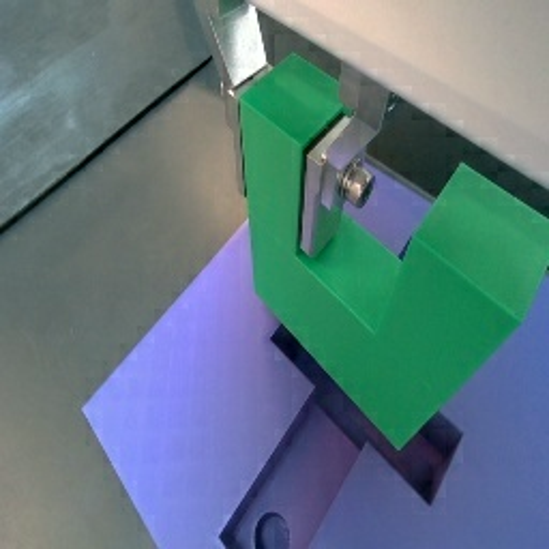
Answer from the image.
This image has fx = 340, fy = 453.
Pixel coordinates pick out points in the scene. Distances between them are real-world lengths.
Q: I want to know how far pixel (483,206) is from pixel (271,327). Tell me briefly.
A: roughly 13.2 centimetres
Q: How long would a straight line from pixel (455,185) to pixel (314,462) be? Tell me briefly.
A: Around 13.7 centimetres, point to point.
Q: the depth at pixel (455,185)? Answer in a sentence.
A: It's roughly 10.2 centimetres from the lens.
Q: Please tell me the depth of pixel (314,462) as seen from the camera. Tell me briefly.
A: About 19.0 centimetres.
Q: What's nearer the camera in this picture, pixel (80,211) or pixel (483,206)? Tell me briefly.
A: Should be pixel (483,206).
